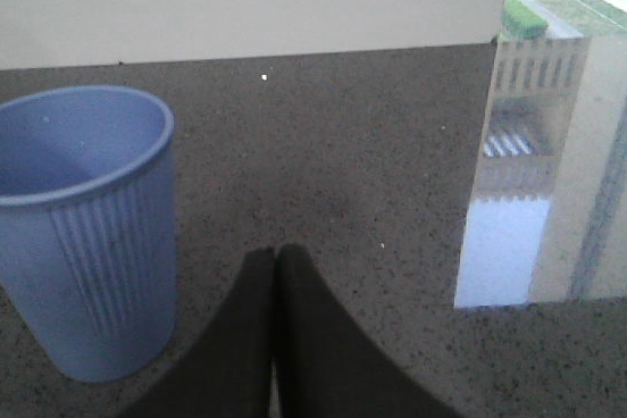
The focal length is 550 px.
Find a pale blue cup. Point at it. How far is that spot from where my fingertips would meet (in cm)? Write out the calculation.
Where the fingertips would meet: pixel (283, 289), depth ≈ 11.7 cm
Pale blue cup: pixel (66, 219), depth ≈ 17.5 cm
Ahead = object depth - fingertip depth = 17.5 - 11.7 = 5.8 cm
Right of the fingertips ≈ -6.8 cm
Down from the fingertips ≈ -0.6 cm
Total distance = √(ahead² + right² + down²) = √(5.8² + (-6.8)² + (-0.6)²) = 9.0 cm
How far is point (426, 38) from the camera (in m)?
0.531
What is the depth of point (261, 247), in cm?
30.3
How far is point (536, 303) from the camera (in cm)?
26.2
